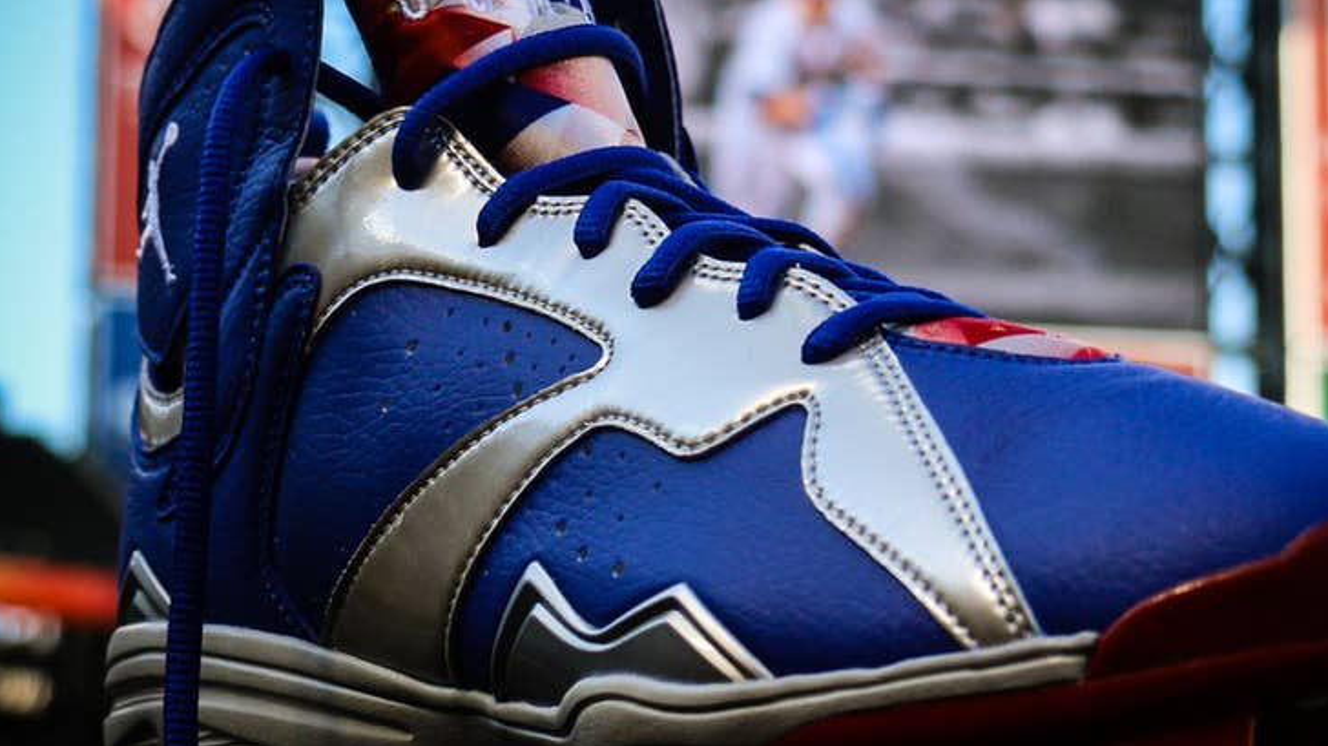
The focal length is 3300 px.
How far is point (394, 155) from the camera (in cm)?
74.5
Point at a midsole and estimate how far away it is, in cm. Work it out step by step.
Position in the image: (513, 739)
Edge pixels: (104, 725), (1082, 673)
Size in pixels = sqrt((1082 - 104)^2 + (725 - 673)^2) = 979 px
Actual size ≈ 21.2 cm
Depth = focal length * actual size / size in pixels = 3300 * 21.2 / 979 = 71.5 cm
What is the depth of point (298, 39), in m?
0.738
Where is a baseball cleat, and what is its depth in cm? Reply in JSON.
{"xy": [686, 482], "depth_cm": 67.6}
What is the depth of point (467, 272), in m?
0.725
